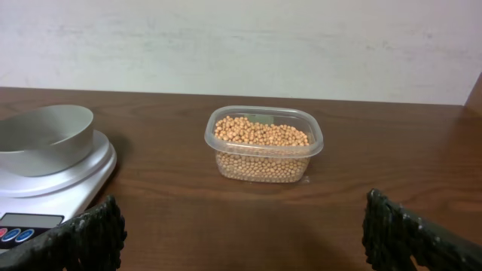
### From the jaws, how far left or right is the smooth pale bowl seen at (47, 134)? (in centimeters) Answer in a sentence.
My estimate is 27.9 centimetres left.

### From the jaws, how far left or right is the scale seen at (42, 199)? (in centimeters) Answer in a sentence.
My estimate is 23.3 centimetres left.

### Along the line the hand is pointing, how far ahead of the fingertips does the scale lie? (in centimeters) Answer in a sentence.
It's 15.4 centimetres.

### how far is the smooth pale bowl in front of gripper along the direction its pointing
(in centimeters) Tell me briefly.
Looks like 24.6 centimetres.

